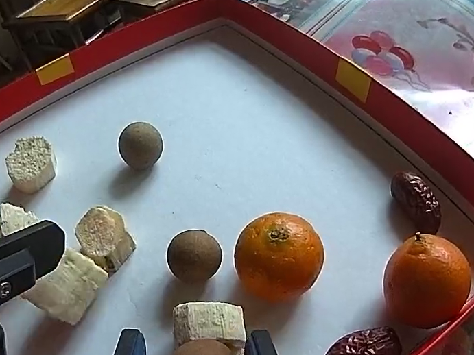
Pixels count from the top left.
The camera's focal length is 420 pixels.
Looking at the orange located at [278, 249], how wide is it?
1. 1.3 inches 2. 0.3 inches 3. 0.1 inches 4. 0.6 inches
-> 1
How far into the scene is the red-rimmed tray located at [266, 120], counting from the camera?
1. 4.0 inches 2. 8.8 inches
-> 2
